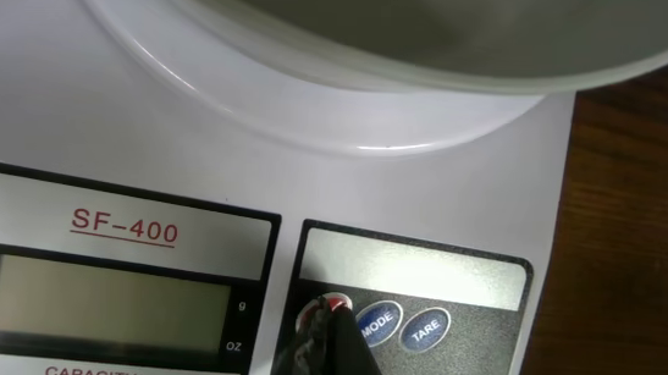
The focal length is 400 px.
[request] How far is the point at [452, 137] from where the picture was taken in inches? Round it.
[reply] 4 inches
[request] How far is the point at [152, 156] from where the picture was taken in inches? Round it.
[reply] 4 inches
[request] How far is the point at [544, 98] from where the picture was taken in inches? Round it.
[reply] 5 inches
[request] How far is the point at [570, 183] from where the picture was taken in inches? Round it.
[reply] 6 inches
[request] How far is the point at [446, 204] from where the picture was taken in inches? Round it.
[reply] 4 inches
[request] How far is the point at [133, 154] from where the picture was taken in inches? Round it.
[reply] 4 inches
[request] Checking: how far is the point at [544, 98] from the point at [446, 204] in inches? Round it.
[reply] 2 inches
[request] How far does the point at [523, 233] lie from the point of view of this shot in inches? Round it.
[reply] 4 inches
